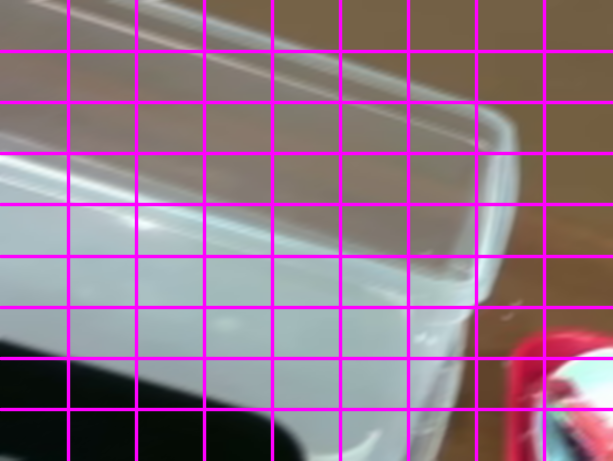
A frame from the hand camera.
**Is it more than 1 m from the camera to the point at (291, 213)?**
no

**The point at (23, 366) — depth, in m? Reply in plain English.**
In camera coordinates, the point at (23, 366) has a depth of 0.321 m.

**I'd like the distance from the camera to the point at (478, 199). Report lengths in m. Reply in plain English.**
Measured from the camera, the point at (478, 199) is 0.405 m away.

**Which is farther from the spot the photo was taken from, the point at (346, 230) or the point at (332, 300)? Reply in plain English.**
Between the point at (346, 230) and the point at (332, 300), the one lying at greater depth is the point at (346, 230).

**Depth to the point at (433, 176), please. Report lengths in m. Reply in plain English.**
Relative to the camera, the point at (433, 176) sits at a depth of 0.452 m.

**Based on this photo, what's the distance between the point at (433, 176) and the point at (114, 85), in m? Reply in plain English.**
The direct distance between the point at (433, 176) and the point at (114, 85) works out to 0.155 m.

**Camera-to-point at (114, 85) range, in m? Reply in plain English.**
The point at (114, 85) appears at a camera distance of 0.476 m.

